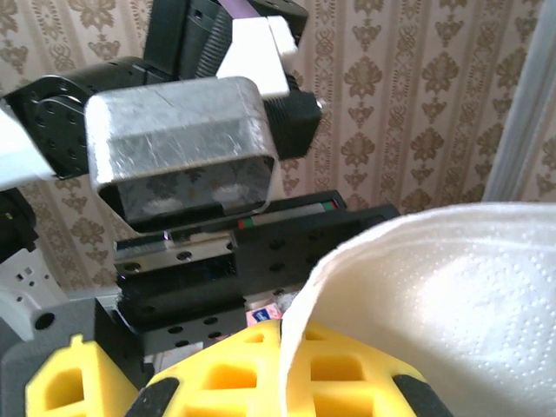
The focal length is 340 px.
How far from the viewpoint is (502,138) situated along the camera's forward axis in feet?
2.231

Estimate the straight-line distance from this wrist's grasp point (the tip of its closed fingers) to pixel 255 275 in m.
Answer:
0.053

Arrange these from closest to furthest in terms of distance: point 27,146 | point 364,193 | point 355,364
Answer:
point 355,364 → point 27,146 → point 364,193

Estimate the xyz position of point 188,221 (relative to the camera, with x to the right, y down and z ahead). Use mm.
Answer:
(-27, 4, 99)

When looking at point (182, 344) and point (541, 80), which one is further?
point (541, 80)

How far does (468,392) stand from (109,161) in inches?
4.50

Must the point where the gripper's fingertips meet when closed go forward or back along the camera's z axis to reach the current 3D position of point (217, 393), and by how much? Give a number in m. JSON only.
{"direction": "back", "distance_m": 0.035}

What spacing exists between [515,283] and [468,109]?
0.666 meters

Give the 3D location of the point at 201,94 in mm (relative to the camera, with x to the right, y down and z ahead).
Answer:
(-19, -27, 80)

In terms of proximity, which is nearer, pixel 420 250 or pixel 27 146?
pixel 420 250

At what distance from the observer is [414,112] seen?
638 mm

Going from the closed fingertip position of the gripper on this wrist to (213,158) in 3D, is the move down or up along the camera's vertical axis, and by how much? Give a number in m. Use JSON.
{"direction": "up", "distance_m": 0.047}

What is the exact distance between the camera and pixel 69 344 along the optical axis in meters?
0.105

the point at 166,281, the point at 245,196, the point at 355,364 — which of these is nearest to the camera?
the point at 355,364

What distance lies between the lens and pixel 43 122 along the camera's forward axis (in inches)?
7.53

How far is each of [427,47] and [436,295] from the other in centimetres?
60.8

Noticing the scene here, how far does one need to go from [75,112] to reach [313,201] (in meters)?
0.136

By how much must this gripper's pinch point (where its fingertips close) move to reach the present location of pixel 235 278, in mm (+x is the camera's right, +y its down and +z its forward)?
(-20, -6, 51)

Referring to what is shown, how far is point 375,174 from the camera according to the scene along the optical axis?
2.296 feet

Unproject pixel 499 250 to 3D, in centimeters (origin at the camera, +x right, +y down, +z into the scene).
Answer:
(5.6, 1.1, 8.6)

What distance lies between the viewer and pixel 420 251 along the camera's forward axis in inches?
3.42

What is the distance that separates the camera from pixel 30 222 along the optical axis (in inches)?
14.67

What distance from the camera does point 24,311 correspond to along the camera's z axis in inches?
14.32

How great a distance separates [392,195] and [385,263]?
2.227ft

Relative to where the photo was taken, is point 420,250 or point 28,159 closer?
point 420,250

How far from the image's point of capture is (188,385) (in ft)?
0.198

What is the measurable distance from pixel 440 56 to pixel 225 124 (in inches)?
25.05
